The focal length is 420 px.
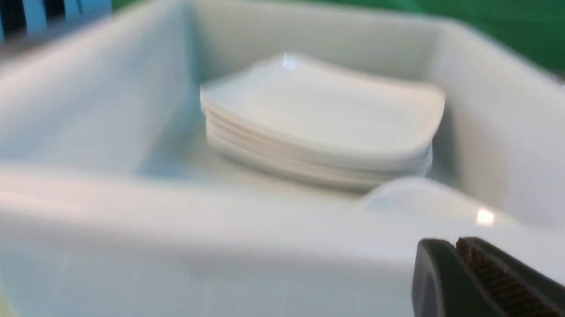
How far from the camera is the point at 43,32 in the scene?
2.558ft

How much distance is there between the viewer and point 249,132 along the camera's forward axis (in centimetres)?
41.3

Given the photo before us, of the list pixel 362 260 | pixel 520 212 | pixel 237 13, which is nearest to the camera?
pixel 362 260

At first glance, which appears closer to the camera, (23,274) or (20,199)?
(20,199)

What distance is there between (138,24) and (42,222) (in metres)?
0.316

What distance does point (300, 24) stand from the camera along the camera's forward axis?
590 mm

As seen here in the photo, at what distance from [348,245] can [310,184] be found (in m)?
0.269

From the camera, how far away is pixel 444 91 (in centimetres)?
53.8

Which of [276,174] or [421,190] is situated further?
[276,174]

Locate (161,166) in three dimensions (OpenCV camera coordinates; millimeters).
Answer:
(-124, 8, 438)

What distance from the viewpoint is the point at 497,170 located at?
15.65 inches

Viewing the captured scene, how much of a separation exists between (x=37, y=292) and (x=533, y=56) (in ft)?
2.258

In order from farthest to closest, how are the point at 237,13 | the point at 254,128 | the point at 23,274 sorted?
the point at 237,13
the point at 254,128
the point at 23,274

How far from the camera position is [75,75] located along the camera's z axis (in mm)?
305

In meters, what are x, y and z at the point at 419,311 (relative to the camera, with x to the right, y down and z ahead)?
(0.036, 0.041, 0.113)

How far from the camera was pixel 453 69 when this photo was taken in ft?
1.730

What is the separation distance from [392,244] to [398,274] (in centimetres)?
1.1

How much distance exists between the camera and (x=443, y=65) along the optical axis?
22.06 inches

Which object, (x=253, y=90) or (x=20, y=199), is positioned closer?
(x=20, y=199)

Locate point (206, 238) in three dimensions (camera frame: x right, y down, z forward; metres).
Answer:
(-0.029, 0.031, 0.161)

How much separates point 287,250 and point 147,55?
14.17 inches

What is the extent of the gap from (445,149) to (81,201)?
43.7cm

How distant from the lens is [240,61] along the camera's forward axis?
2.019 feet
